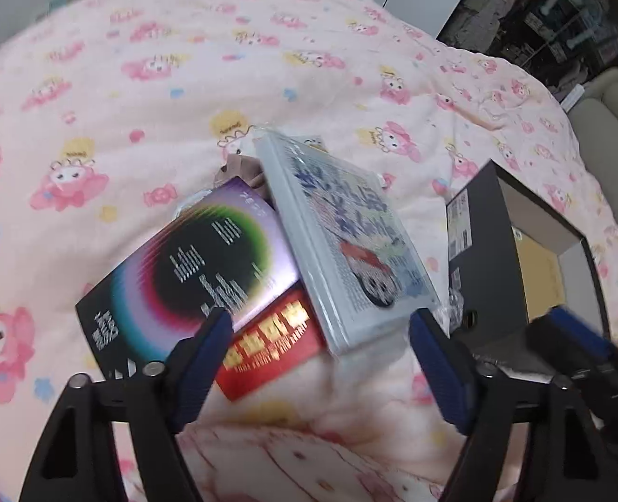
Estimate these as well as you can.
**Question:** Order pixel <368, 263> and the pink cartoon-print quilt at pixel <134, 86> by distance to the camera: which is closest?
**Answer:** pixel <368, 263>

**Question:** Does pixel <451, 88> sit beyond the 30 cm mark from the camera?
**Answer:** yes

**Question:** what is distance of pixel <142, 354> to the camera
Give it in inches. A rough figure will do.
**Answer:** about 6 in

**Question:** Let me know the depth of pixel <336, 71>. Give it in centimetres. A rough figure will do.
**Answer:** about 38 cm

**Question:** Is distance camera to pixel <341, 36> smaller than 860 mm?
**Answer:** yes

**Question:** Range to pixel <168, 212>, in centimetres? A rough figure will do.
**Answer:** about 24 cm

